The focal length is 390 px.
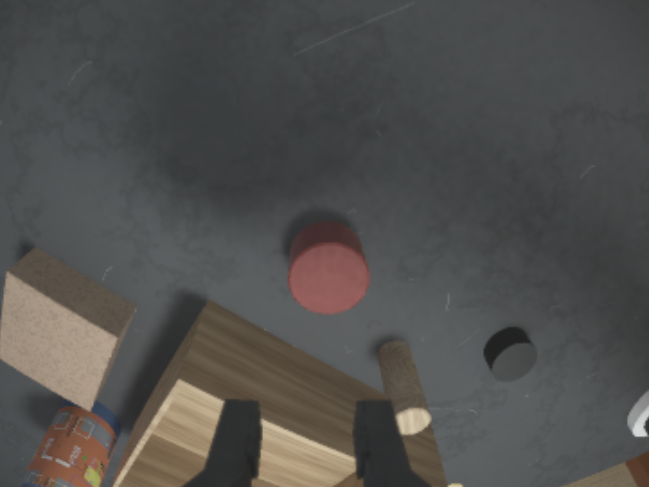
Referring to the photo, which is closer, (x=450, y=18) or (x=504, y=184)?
(x=450, y=18)

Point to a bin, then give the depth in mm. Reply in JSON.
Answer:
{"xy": [293, 401], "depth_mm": 234}

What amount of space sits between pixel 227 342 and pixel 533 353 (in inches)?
9.19

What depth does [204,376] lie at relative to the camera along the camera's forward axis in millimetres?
204

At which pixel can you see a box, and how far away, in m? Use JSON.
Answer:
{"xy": [62, 327], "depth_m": 0.224}

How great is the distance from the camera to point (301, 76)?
20.9 cm

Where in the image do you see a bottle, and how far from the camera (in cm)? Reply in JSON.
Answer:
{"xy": [62, 484], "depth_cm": 21.9}

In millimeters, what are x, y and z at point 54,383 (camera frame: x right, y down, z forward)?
(-218, 104, 245)

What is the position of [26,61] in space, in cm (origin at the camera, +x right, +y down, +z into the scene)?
(-19.1, -13.1, 18.7)

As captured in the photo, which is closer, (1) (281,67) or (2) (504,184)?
(1) (281,67)

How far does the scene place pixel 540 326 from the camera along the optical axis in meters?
0.286

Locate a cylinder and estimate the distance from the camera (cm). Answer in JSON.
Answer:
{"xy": [328, 268], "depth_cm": 21.9}

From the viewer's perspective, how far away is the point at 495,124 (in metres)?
0.222

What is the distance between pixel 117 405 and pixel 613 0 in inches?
20.67

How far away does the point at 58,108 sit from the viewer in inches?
8.01

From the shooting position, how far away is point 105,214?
0.236 metres

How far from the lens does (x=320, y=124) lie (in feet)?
0.725

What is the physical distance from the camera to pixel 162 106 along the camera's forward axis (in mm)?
211

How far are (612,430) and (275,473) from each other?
427 mm

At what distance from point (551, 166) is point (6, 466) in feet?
2.439
